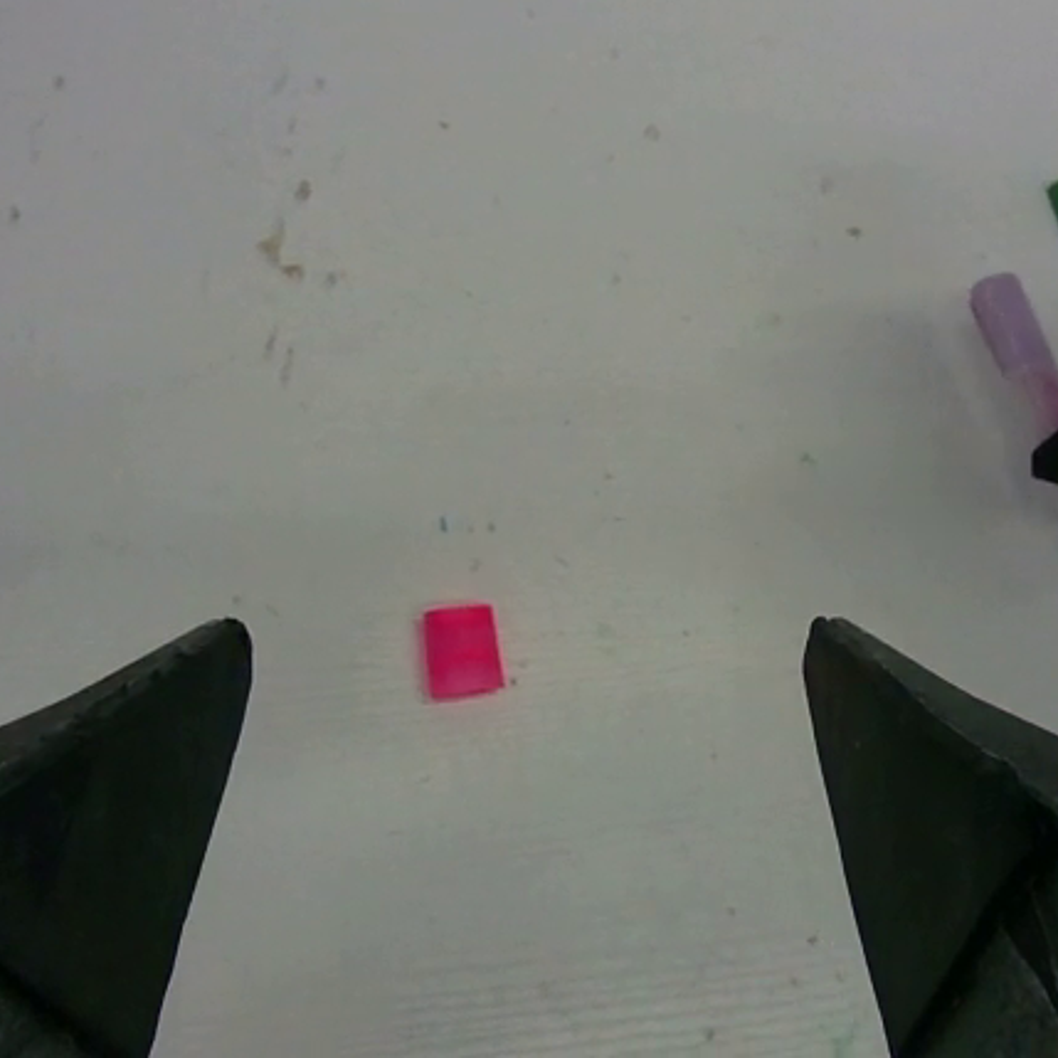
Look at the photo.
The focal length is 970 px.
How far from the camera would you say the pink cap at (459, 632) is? 0.340m
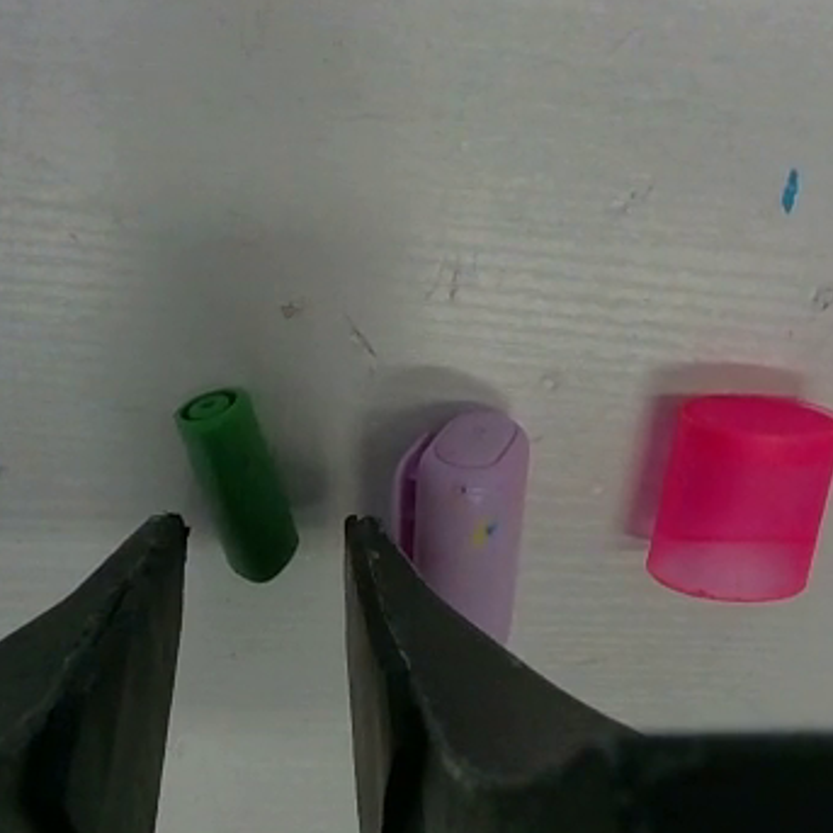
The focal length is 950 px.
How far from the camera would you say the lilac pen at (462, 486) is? 0.138m
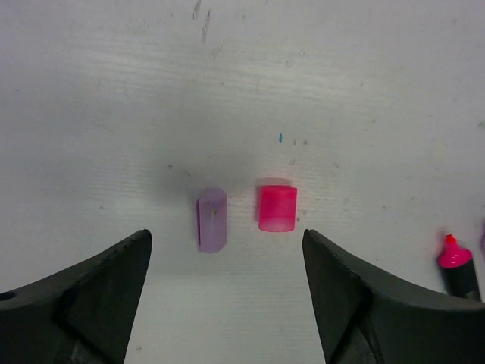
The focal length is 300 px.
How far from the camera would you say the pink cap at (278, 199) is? 0.204m
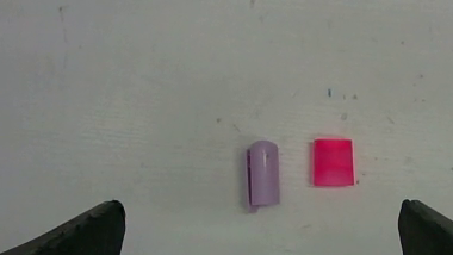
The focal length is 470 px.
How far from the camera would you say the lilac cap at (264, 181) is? 0.285m
